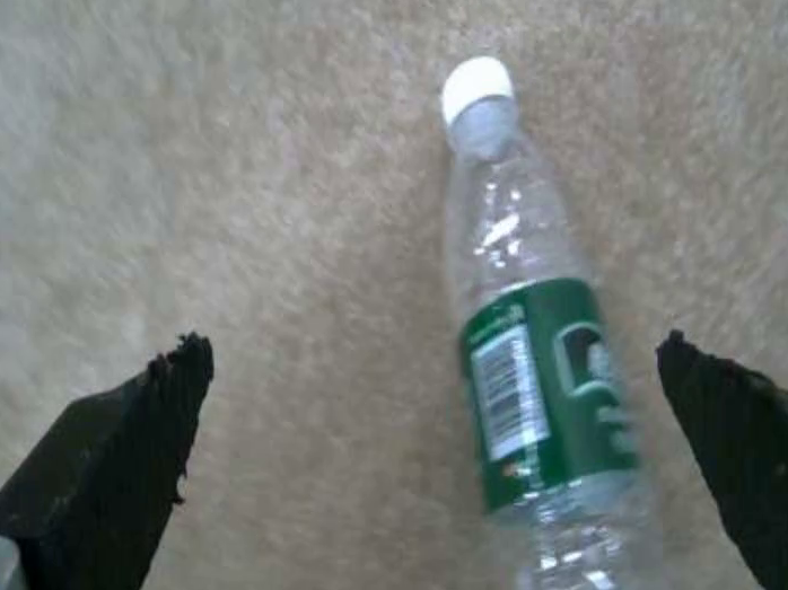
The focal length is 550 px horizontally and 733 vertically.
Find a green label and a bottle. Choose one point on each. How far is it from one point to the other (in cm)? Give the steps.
Green label: at (551, 422), depth ≈ 19.9 cm
Bottle: at (562, 486), depth ≈ 19.5 cm
Offset in the image plane ≈ 1.7 cm
Depth offset = 19.9 − 19.5 = 0.4 cm
Total distance = √(offset in the image plane² + depth offset²) = √(1.7² + 0.4²) = 1.7 cm
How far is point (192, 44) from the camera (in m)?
0.30
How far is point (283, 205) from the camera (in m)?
0.28
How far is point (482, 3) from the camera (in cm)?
29.2
